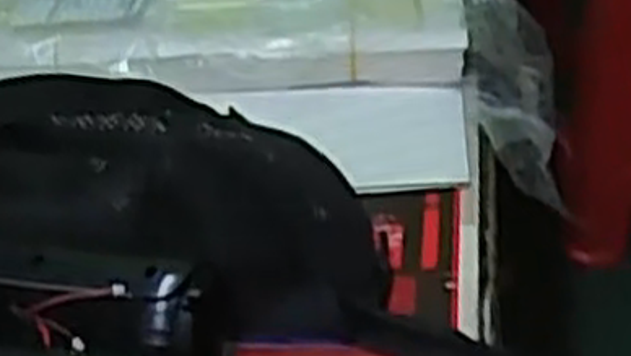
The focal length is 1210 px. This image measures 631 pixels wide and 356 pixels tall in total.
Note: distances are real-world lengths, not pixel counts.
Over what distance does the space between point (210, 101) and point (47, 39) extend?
0.111 metres

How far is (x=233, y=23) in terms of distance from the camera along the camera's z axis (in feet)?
2.454

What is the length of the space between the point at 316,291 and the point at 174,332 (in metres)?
0.086

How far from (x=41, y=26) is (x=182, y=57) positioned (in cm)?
9.6

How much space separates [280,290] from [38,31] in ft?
0.929

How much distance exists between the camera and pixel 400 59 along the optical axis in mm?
717

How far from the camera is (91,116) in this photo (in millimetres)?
613

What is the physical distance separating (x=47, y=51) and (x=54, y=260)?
0.867 ft

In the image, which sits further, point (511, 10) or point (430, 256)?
point (511, 10)

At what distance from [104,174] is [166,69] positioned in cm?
16.8

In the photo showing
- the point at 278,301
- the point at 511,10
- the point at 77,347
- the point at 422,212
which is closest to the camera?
the point at 77,347

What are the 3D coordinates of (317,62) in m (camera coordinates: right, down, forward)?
(0.001, -0.068, 0.716)

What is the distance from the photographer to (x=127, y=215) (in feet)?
1.861

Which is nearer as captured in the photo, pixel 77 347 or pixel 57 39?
pixel 77 347

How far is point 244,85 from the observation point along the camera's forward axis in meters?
0.719

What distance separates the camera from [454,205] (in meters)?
0.620

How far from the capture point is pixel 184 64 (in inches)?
28.57

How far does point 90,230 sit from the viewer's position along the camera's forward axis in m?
0.583

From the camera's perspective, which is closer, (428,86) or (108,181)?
(108,181)

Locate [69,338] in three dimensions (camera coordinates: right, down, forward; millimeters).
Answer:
(-97, 64, 475)

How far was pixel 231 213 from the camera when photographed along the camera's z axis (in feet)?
1.836

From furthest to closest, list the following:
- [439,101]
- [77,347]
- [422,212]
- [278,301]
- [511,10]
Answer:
[511,10] > [439,101] > [422,212] > [278,301] > [77,347]

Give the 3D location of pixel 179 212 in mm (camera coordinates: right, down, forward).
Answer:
(-62, 16, 557)
